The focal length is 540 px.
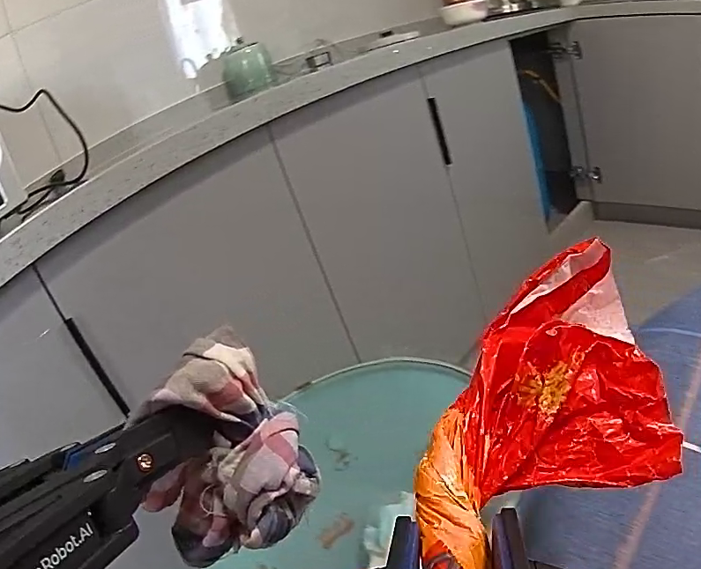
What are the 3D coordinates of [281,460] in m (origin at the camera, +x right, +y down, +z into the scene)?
(-0.023, 0.056, 0.170)

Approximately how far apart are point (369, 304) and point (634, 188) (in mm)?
1174

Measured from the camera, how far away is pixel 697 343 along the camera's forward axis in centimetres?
27.7

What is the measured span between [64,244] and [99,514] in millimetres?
565

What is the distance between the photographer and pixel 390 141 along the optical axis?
0.987 m

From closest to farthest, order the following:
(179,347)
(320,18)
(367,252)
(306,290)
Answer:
(179,347) → (306,290) → (367,252) → (320,18)

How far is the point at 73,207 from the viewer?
577mm

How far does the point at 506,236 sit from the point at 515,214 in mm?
69

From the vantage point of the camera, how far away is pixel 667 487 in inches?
7.96

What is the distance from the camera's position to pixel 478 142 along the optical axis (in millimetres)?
1194

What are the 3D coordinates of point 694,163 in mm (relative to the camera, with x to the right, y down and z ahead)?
(1046, -436, 1448)

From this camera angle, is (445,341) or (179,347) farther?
(445,341)

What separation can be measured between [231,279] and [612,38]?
1.378 meters

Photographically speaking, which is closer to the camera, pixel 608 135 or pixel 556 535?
pixel 556 535

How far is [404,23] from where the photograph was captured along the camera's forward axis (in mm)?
1792

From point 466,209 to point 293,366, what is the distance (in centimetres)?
55.4

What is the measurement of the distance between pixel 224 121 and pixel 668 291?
4.017ft

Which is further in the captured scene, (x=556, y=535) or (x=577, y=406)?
(x=556, y=535)

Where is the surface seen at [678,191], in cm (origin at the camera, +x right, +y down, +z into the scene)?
(104.0, -35.1, 153.6)

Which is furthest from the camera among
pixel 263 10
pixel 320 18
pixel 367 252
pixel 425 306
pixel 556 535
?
pixel 320 18

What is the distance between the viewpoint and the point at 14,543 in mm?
88

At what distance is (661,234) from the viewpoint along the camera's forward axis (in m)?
1.595

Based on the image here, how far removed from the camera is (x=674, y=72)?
4.425ft
